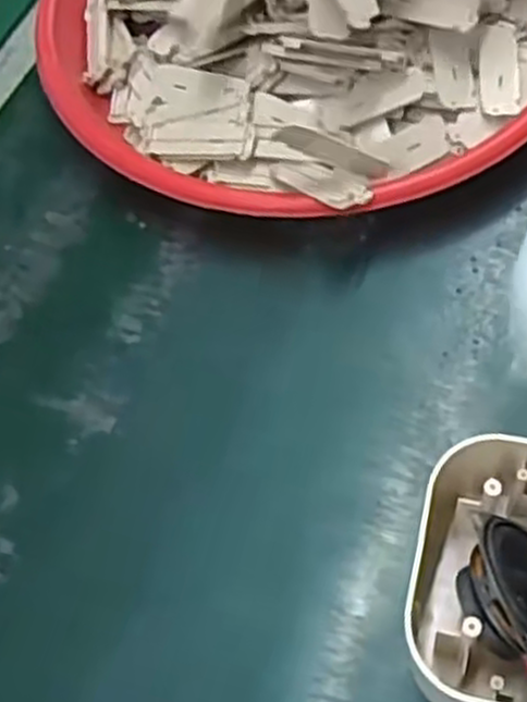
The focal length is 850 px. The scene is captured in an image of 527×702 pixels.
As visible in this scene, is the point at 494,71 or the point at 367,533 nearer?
the point at 367,533

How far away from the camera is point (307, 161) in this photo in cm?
39.9

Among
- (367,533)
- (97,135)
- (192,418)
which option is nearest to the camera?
(367,533)

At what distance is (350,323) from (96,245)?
134mm

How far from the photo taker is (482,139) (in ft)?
1.289

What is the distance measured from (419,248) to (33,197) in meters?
0.198

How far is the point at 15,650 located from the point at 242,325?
0.162 meters

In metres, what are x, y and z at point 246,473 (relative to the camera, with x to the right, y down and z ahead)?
(-0.006, 0.052, 0.360)

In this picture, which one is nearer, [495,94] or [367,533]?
[367,533]

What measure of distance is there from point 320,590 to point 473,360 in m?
0.118

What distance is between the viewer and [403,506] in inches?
13.45

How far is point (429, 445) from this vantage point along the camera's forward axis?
351 mm

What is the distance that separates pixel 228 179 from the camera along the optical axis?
0.410 meters

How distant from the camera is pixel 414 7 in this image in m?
0.399

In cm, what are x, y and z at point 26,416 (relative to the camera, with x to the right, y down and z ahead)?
(-10.3, 2.8, 38.6)

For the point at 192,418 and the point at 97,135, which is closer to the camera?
the point at 192,418

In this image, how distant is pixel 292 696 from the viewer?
0.315 meters

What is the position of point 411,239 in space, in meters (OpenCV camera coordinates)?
(0.072, -0.054, 0.404)

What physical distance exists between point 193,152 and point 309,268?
3.16 inches

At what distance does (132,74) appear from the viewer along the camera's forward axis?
0.465m

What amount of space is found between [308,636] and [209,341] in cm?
13.8

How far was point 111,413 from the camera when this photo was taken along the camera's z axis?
38.1cm

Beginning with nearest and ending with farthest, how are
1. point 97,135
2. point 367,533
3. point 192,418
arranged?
point 367,533 → point 192,418 → point 97,135
